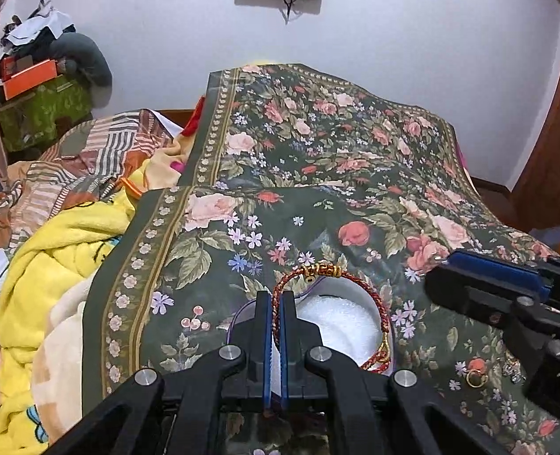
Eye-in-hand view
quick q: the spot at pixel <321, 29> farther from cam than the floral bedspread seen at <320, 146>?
yep
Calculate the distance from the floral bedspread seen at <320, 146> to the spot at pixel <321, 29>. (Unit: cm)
99.8 cm
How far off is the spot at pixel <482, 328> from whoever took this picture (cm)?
18.3 cm
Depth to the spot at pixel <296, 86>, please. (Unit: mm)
603 mm
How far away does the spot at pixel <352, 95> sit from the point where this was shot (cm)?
66.0 cm
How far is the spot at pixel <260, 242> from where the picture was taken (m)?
0.223 m
